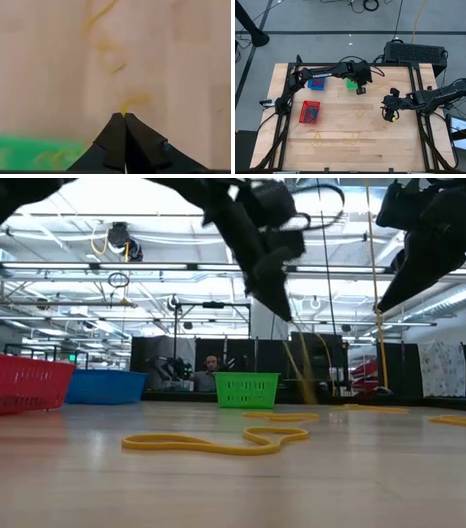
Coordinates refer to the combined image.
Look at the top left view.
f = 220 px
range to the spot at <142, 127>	8.8 cm
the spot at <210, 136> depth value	23.2 cm
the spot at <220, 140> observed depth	23.1 cm
